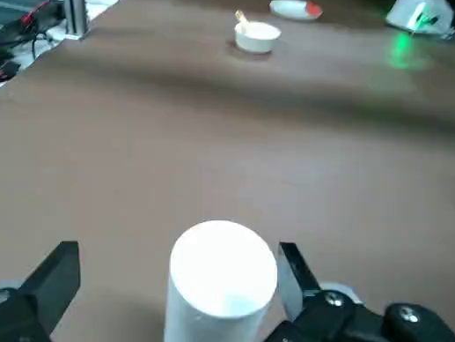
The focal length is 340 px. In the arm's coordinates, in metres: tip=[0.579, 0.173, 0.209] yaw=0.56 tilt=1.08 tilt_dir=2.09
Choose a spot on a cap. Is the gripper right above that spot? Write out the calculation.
Cap: at (223, 272)
Going straight down, the gripper lands at: (178, 282)
Error right in the image ≈ 0.023 m
Error up in the image ≈ 0.007 m
Image right, in the arm's axes = (cos(yaw), sin(yaw)) = (cos(0.56), sin(0.56)) = (0.847, 0.531)
Image up, in the arm's axes = (-sin(yaw), cos(yaw)) = (-0.531, 0.847)
Move = error right × image right + error up × image up = 0.023 × (0.847, 0.531) + 0.007 × (-0.531, 0.847) = (0.016, 0.018) m
Goal = tip + move = (0.579, 0.173) + (0.016, 0.018) = (0.595, 0.191) m
Length of the move = √(0.016² + 0.018²) = 0.024 m
Lined up (within 0.02 m)? 0.024 ≥ 0.02, so no
